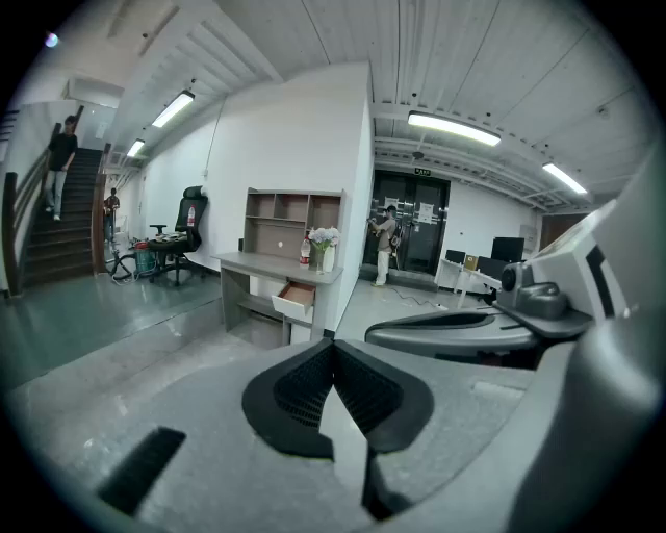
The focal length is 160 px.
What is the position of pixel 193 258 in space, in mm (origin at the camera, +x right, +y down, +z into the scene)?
(-1975, -46, 1765)

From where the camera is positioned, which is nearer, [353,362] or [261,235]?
[353,362]

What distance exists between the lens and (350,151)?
1127mm

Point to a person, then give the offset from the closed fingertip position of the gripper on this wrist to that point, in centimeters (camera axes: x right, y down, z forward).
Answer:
(385,242), offset (107.9, -47.1, 304.5)

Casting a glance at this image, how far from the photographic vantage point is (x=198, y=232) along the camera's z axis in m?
1.536

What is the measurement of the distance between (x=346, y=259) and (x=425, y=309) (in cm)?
186.5

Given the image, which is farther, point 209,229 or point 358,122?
point 209,229

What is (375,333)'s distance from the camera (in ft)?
0.334

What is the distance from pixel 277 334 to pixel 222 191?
1692 mm

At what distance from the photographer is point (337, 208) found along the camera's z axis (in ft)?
3.972

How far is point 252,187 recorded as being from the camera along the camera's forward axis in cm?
126.7

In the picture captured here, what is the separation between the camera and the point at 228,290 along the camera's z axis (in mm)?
1194

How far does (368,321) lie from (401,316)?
53.6cm

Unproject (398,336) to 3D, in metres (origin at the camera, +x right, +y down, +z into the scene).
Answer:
(0.041, 0.048, 0.090)

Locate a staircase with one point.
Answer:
(47, 245)

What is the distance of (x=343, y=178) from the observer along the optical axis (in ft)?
3.856

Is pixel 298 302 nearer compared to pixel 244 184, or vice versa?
pixel 298 302

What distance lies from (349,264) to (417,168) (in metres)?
2.680

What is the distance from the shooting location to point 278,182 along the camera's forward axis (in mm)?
1312
